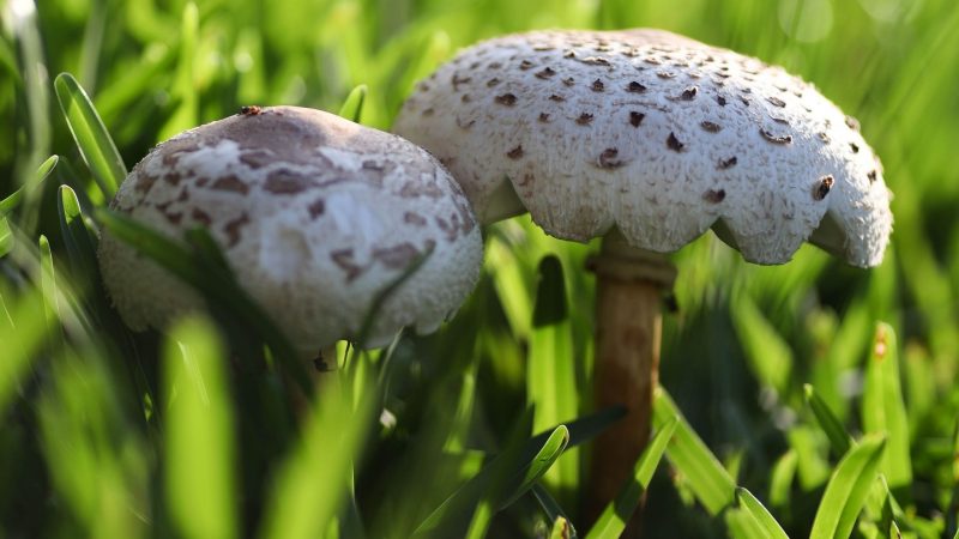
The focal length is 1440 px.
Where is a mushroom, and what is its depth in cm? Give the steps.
Position in the image: (649, 176)
Edges: (404, 104), (886, 241)
Size in the image = sqrt((886 - 404)**2 + (241 - 104)**2) = 501 px
Actual size ~ 10.2 cm
Depth = focal length * actual size / size in the image = 1440 * 10.2 / 501 = 29.3 cm
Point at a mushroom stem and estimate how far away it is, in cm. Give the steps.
Position in the image: (625, 359)
Edges: (625, 534), (632, 247)
Size in the image = sqrt((632 - 625)**2 + (534 - 247)**2) = 287 px
Actual size ~ 6.8 cm
Depth = focal length * actual size / size in the image = 1440 * 6.8 / 287 = 34.1 cm
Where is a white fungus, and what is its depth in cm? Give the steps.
Position in the image: (300, 225)
Edges: (113, 207), (480, 243)
Size in the image = sqrt((480 - 113)**2 + (243 - 207)**2) = 369 px
Actual size ~ 6.8 cm
Depth = focal length * actual size / size in the image = 1440 * 6.8 / 369 = 26.5 cm
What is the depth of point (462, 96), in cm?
30.6
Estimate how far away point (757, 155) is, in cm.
28.6
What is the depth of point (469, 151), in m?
0.296
